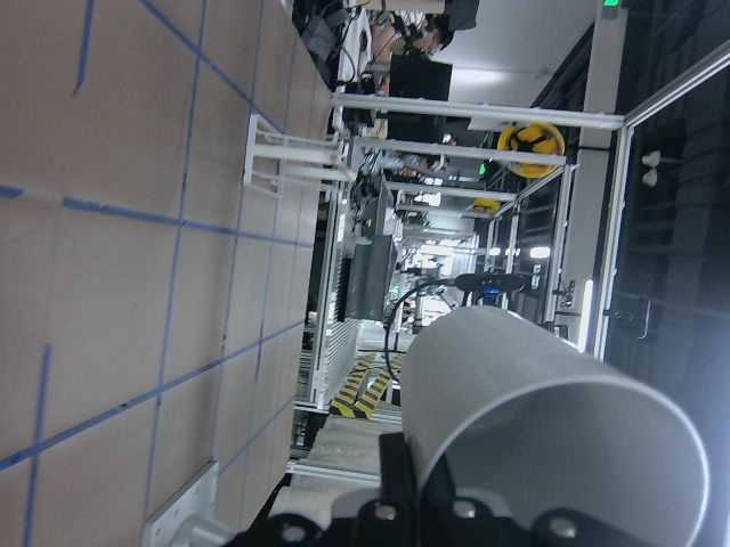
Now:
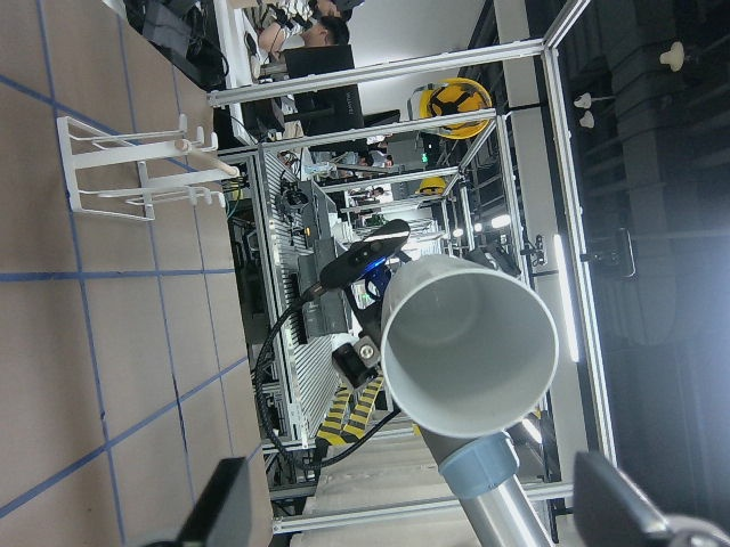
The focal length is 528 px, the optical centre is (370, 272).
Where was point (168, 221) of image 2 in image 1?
[286, 200]
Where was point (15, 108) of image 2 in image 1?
[233, 107]
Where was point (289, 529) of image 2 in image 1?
[296, 471]
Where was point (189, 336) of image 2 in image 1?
[277, 293]
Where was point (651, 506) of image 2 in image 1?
on the gripper
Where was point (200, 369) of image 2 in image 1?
[277, 321]
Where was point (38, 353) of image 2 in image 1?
[207, 284]
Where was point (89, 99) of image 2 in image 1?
[267, 99]
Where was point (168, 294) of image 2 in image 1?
[274, 257]
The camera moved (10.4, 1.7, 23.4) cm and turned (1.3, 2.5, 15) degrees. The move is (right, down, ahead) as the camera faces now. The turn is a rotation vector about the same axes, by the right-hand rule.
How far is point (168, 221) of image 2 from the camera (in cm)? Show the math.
Match in image 1: (286, 200)
Lens distortion: small
Without the rotation = (286, 200) rotated by (-1.3, -2.5, -15) degrees = (248, 239)
Disparity in x = 248 - 168 = 80 px
Pixels from centre = 248 - 370 = -122 px
Depth = (focal length * move right - pixels from centre * move ahead) / disparity = (528 * 10.4 - (-122) * 23.4) / 80 = (5491.2 - (-2854.8)) / 80 = 8346 / 80 = 104.3 cm
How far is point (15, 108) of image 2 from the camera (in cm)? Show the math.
Match in image 1: (233, 107)
Lens distortion: small
Without the rotation = (233, 107) rotated by (-1.3, -2.5, -15) degrees = (172, 162)
Disparity in x = 172 - 15 = 157 px
Pixels from centre = 172 - 370 = -198 px
Depth = (focal length * move right - pixels from centre * move ahead) / disparity = (528 * 10.4 - (-198) * 23.4) / 157 = (5491.2 - (-4633.2)) / 157 = 10124.4 / 157 = 64.5 cm
